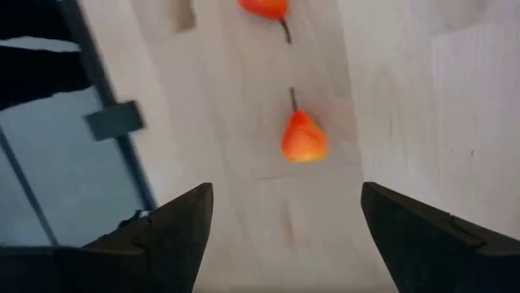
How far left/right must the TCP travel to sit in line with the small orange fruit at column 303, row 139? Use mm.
right: 15 mm
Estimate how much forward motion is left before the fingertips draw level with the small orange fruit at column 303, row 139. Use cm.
5.6 cm
